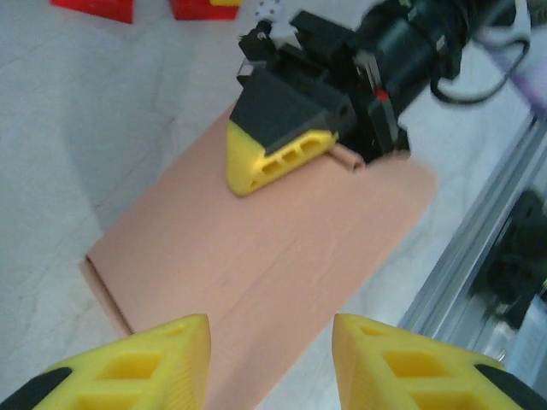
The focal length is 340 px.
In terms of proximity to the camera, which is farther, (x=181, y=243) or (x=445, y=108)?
(x=445, y=108)

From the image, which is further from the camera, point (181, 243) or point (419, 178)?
point (181, 243)

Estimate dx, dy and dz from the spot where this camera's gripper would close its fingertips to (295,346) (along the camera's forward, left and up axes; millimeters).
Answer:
(47, -10, -24)

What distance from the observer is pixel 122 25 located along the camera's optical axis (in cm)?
29.6

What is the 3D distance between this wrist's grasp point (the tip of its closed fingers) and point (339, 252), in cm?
6.6

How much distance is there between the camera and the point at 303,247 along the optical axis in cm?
15.7

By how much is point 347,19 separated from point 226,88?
20.5 cm

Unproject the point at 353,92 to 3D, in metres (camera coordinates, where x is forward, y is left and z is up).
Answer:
(0.171, -0.043, 0.058)

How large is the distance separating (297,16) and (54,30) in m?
0.217

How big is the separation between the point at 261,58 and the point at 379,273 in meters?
0.222

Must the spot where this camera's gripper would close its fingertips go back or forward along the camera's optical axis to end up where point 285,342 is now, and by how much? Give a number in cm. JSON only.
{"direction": "forward", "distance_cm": 4.9}

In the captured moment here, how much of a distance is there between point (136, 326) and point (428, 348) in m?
0.146

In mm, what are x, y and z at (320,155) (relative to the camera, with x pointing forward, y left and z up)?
(176, -27, 26)

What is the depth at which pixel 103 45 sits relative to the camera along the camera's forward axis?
0.933 ft

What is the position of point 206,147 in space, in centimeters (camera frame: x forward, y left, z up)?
(22.5, 4.2, 3.9)

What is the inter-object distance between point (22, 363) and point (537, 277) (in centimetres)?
47.2

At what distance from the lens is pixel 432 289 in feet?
1.118

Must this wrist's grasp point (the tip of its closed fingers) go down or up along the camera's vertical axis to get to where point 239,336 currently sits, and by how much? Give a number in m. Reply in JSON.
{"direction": "down", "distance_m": 0.023}

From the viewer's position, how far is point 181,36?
1.035 feet

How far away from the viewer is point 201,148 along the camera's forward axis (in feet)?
0.745

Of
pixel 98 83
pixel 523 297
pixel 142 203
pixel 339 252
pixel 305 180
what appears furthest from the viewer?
pixel 523 297

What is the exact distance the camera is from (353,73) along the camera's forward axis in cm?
17.5

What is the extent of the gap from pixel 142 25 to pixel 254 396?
31.5 centimetres

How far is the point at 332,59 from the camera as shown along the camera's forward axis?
0.163 m

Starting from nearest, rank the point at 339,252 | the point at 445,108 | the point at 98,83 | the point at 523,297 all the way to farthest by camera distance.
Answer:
1. the point at 339,252
2. the point at 98,83
3. the point at 523,297
4. the point at 445,108

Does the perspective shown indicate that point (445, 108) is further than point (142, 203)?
Yes

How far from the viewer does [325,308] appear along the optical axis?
0.141 meters
